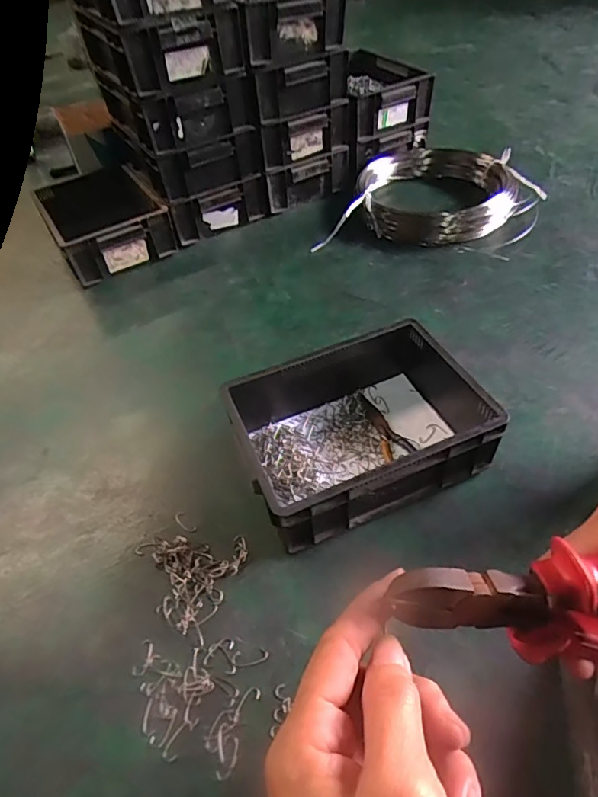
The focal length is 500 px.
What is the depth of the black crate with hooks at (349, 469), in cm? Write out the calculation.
Edges: (252, 488), (485, 390)
Actual size: about 37.7 cm
Size in the image = sqrt((485 - 252)^2 + (488 - 390)^2) = 253 px
Distance from the camera = focal length * actual size / size in the image = 500 * 37.7 / 253 = 74.5 cm
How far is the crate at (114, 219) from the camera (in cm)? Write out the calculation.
Edges: (54, 242), (160, 200)
Actual size: about 28.1 cm
Size in the image = sqrt((160 - 54)^2 + (242 - 200)^2) = 114 px
Distance from the camera = focal length * actual size / size in the image = 500 * 28.1 / 114 = 123.2 cm
